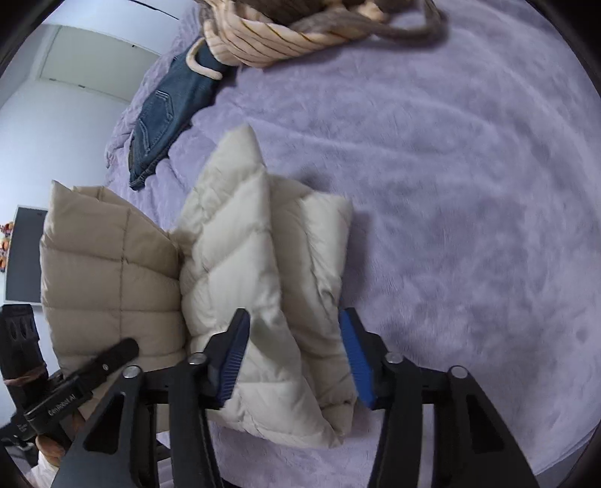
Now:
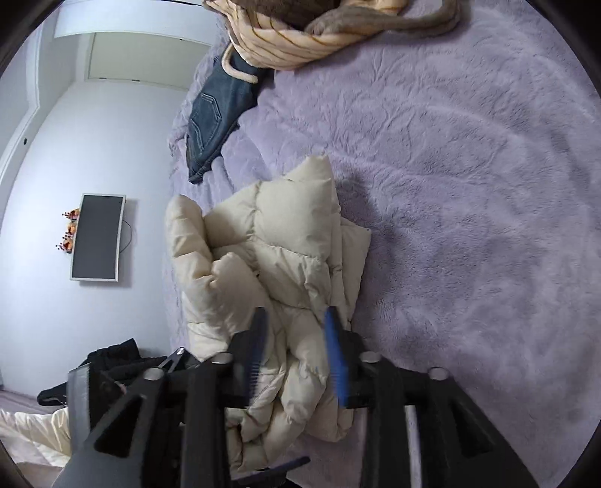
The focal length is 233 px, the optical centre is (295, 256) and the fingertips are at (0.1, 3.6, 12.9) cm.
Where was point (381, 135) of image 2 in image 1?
[367, 121]
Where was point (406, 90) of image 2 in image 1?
[389, 86]
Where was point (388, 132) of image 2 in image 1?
[374, 119]
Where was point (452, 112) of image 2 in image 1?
[434, 105]
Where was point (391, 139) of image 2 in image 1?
[378, 124]
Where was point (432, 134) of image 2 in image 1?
[417, 121]
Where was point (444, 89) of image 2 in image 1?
[425, 88]
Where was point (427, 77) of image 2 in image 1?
[409, 77]
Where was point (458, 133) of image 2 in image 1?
[441, 120]
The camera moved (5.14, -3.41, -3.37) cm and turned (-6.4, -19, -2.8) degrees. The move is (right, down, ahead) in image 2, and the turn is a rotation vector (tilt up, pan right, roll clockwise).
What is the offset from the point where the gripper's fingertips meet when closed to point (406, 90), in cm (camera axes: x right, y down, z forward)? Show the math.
In image 1: (389, 86)
Lens distortion: too large to triangulate
Depth ~ 13.7 cm
Right of the camera ~ 9.0 cm
Down from the camera ~ -13.5 cm
Offset = (right, down, depth) - fingertips = (9.0, -13.5, 13.7) - (0.1, 3.6, 12.9) = (8.9, -17.1, 0.8) cm
Is that point where the fingertips would close? no
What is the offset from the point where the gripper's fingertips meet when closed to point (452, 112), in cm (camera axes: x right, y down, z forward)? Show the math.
In image 1: (434, 105)
Lens distortion: too large to triangulate
Depth ~ 11.2 cm
Right of the camera ~ 11.1 cm
Down from the camera ~ -10.1 cm
Offset = (right, down, depth) - fingertips = (11.1, -10.1, 11.2) - (0.1, 3.6, 12.9) = (11.0, -13.7, -1.7) cm
Is that point where the fingertips would close? no
